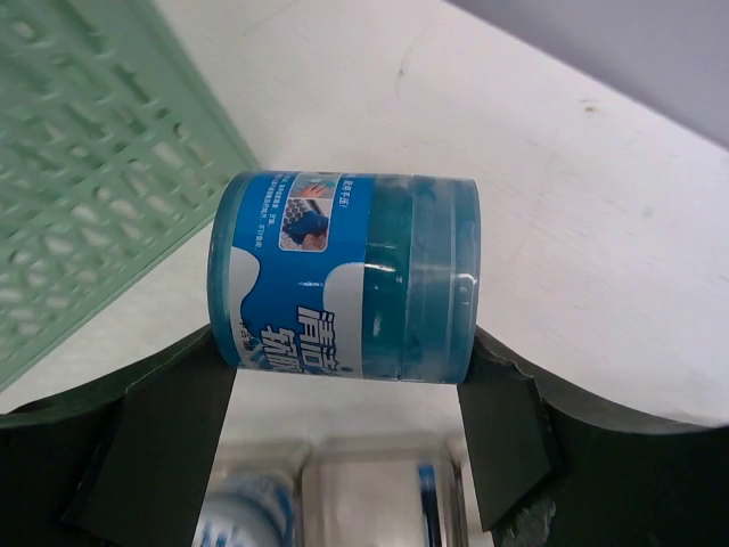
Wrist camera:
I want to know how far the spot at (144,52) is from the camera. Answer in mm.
161 mm, roughly.
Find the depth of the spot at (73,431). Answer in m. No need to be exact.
The spot at (73,431) sits about 0.06 m away.
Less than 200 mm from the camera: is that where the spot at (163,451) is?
Yep
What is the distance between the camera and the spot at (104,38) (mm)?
The camera is 146 mm from the spot at (104,38).
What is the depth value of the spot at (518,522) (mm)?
Maybe 89 mm.
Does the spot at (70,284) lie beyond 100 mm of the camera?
Yep
